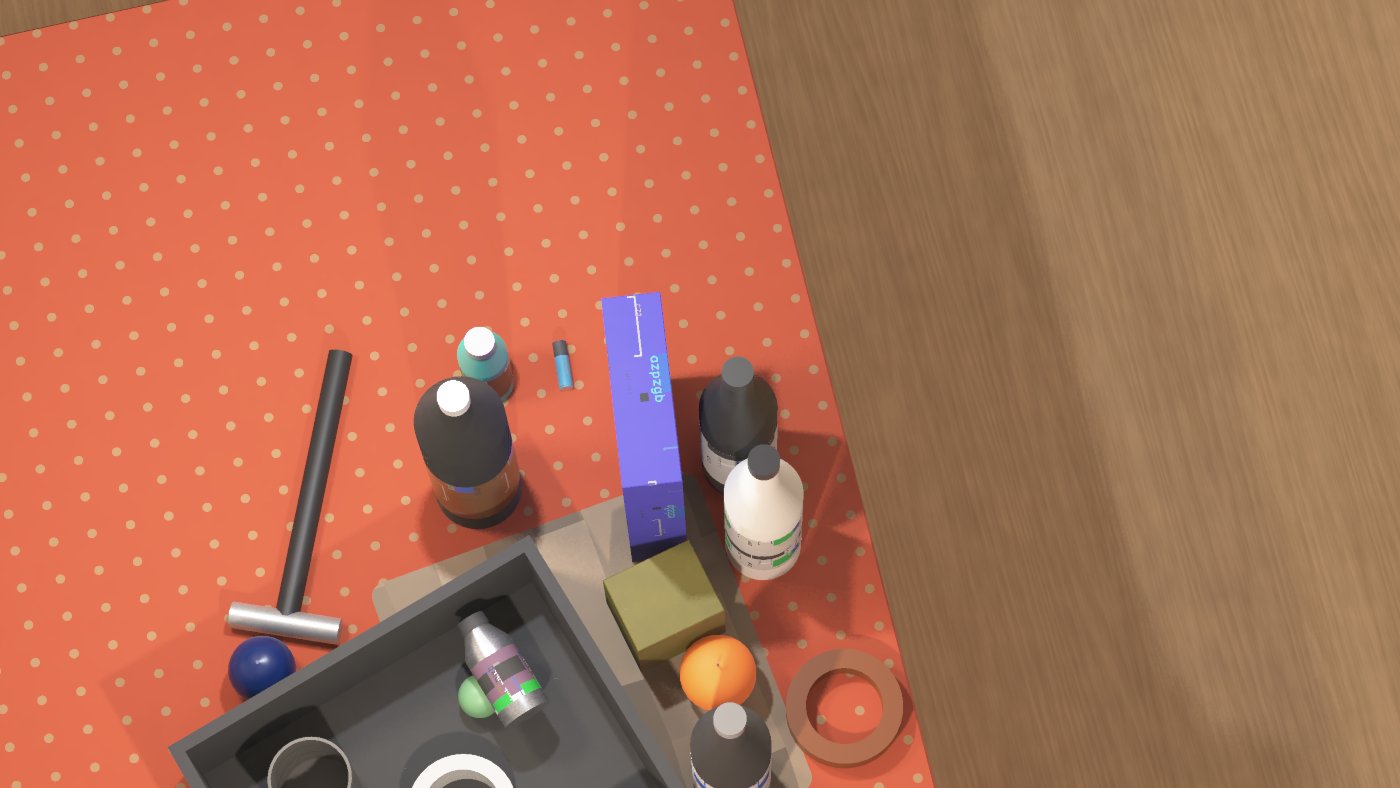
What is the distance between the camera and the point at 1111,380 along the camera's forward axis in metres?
4.42

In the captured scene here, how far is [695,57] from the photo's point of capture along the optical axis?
143.25 inches

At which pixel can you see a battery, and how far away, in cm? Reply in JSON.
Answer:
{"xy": [562, 365], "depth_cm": 352.5}

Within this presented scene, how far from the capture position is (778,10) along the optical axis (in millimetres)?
4579

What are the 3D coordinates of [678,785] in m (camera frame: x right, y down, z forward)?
(-0.020, 0.371, 3.288)

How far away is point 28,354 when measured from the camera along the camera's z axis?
3552 millimetres

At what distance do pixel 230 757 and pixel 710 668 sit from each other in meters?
0.48

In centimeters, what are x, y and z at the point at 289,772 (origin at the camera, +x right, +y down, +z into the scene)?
(-40.3, 37.1, 340.5)

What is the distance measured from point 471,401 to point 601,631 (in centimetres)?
34.5

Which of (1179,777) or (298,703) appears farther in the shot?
(1179,777)

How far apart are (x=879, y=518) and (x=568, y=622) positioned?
1.09m

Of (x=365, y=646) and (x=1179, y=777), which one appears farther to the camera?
(x=1179, y=777)

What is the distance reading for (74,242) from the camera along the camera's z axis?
11.771ft

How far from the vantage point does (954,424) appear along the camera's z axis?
4.41m

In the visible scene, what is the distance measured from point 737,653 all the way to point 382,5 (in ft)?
2.65

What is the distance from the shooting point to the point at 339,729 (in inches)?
134.97

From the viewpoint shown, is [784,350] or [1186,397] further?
[1186,397]

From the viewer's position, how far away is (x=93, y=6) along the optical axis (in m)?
4.60
